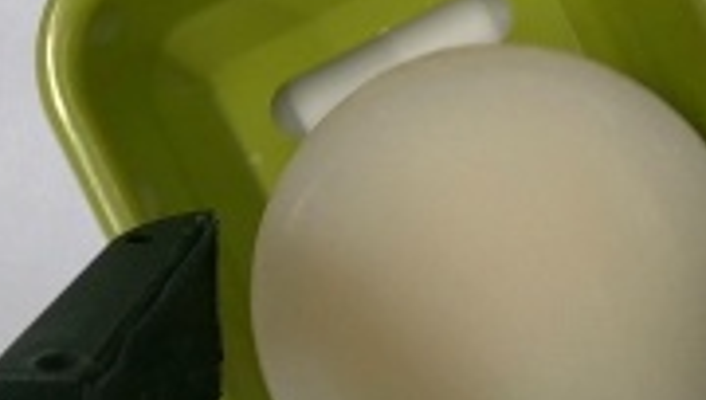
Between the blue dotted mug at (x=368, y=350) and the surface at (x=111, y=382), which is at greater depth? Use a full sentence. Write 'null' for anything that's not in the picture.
null
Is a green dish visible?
Yes
